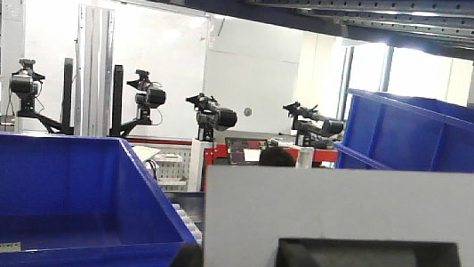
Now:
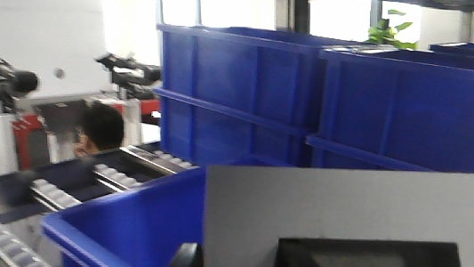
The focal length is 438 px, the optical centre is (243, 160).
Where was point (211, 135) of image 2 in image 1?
hidden
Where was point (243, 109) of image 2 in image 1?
hidden
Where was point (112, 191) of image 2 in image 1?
hidden
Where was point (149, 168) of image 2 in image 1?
hidden
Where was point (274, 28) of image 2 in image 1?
[465, 104]
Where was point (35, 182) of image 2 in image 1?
hidden
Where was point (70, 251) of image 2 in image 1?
hidden
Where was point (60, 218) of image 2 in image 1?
hidden
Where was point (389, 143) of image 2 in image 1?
out of view
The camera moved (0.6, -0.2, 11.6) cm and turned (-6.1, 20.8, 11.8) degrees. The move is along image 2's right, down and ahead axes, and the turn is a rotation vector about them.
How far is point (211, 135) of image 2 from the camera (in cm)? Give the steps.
In image 1: hidden, so can't triangulate
Estimated depth ≈ 103.6 cm
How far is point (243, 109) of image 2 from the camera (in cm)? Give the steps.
In image 1: hidden, so can't triangulate
Estimated depth ≈ 94.3 cm
